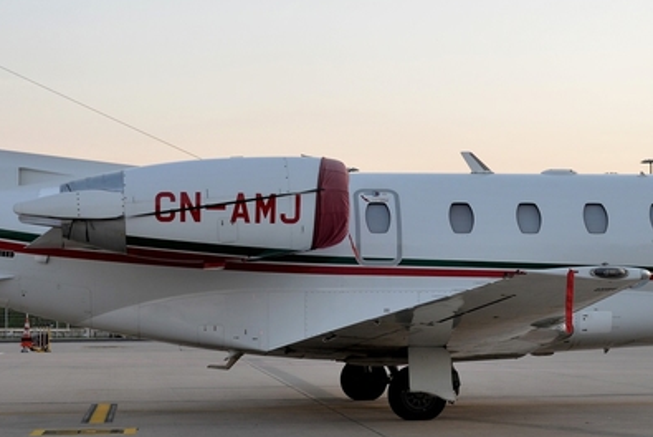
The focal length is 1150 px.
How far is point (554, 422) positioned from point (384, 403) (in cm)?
344

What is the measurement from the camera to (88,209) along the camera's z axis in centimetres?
1292

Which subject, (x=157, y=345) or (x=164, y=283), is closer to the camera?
(x=164, y=283)

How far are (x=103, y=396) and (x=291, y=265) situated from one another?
560 cm

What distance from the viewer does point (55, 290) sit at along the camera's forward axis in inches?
546

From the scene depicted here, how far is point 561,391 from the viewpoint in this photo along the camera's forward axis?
1841cm

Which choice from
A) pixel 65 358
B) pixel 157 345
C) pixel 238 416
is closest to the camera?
pixel 238 416

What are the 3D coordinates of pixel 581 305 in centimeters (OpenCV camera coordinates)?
(276, 94, 1231)

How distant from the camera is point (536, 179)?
15.1 m

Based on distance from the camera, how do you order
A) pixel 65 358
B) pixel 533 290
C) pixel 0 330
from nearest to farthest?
pixel 533 290 < pixel 65 358 < pixel 0 330

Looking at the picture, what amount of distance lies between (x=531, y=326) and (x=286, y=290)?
2.96 m

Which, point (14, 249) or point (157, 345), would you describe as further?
point (157, 345)

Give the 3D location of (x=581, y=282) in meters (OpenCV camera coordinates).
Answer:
(2.59, 0.65, 11.55)

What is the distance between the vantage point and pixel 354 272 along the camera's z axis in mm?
14011

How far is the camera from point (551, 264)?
1449 cm

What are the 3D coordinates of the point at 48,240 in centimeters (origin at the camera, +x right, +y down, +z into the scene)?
(-325, 27, 1356)

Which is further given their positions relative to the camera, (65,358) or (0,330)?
(0,330)

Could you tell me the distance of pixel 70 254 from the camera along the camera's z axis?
45.1 feet

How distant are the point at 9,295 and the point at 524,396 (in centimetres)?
788

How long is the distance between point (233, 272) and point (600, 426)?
468 cm

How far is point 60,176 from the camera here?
14.3m

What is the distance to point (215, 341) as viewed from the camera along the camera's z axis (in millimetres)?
13793

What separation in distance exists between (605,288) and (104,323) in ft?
20.0
